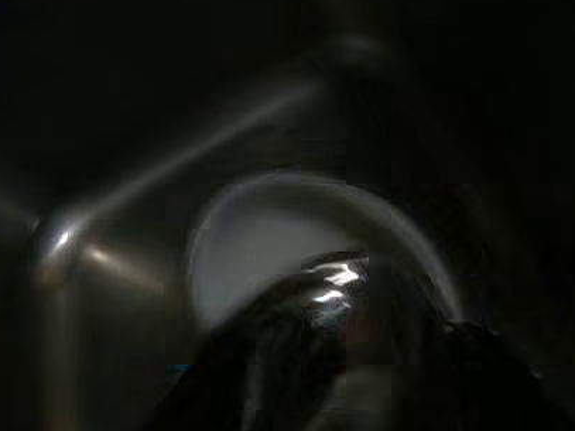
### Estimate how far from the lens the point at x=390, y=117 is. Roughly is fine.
0.37 m.

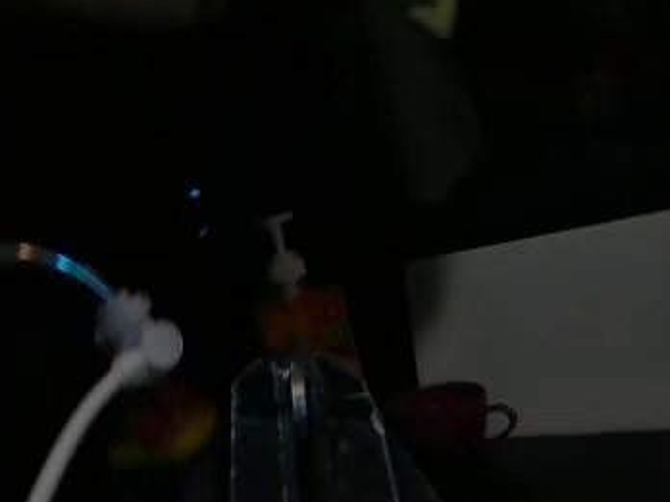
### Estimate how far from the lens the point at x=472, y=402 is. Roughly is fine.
0.74 m.

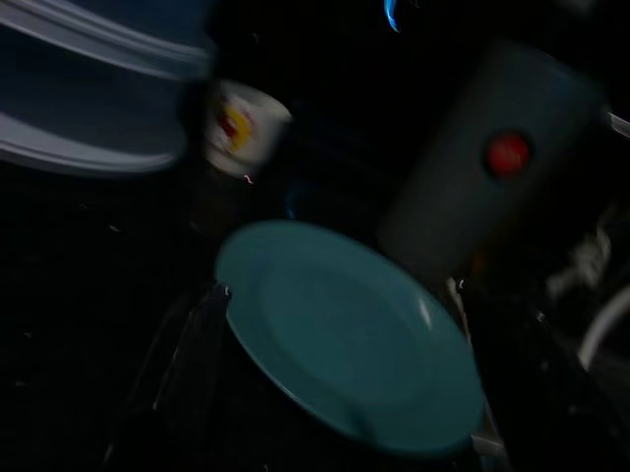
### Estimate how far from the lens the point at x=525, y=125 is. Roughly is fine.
0.37 m.

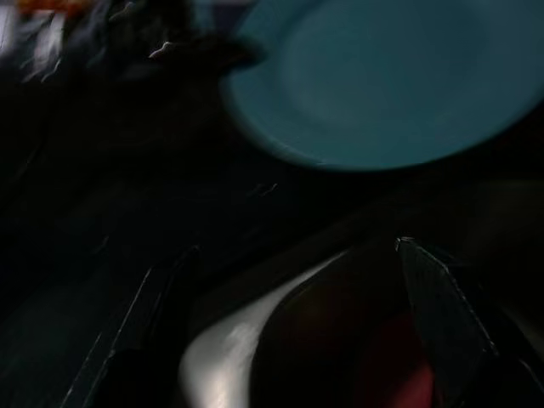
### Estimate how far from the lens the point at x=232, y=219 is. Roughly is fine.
0.25 m.

